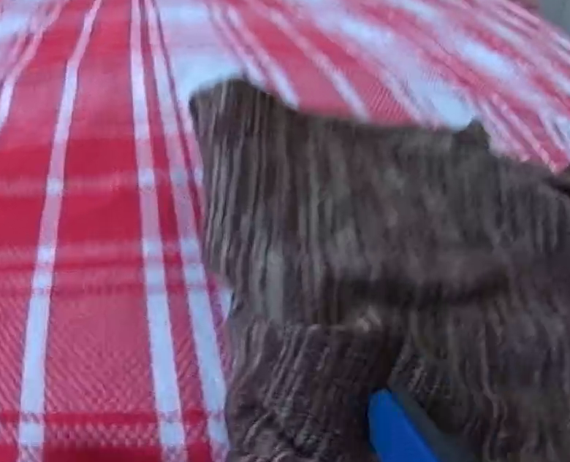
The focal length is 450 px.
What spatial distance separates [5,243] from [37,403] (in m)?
0.07

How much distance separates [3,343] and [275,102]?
0.14 meters

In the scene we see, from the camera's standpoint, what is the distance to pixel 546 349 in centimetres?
15.8

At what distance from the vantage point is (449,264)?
165 mm

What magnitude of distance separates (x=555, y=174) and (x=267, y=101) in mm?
202

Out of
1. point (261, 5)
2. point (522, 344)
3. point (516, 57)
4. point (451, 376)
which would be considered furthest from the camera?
point (516, 57)

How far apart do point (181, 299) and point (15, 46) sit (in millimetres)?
282

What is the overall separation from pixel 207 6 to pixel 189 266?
1.094 feet

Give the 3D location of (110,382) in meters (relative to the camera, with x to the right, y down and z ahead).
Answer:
(-0.051, 0.046, 0.121)

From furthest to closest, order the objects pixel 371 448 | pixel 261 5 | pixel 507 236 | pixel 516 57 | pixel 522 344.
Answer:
pixel 516 57, pixel 261 5, pixel 507 236, pixel 522 344, pixel 371 448

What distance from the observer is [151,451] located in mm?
109

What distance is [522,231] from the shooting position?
0.19 meters

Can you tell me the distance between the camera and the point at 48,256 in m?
0.15

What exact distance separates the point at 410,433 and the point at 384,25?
45.5 centimetres

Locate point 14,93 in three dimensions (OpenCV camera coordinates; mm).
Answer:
(-161, -90, 230)

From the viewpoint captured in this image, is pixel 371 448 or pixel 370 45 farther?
pixel 370 45

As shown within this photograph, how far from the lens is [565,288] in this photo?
0.18 metres

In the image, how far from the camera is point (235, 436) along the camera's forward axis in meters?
0.11

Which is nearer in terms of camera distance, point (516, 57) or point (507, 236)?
point (507, 236)

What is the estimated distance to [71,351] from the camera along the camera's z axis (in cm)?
12.6

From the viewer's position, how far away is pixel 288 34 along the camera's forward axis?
1.129 ft

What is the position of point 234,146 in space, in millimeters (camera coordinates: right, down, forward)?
(-17, -31, 159)

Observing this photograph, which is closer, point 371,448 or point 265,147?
point 371,448
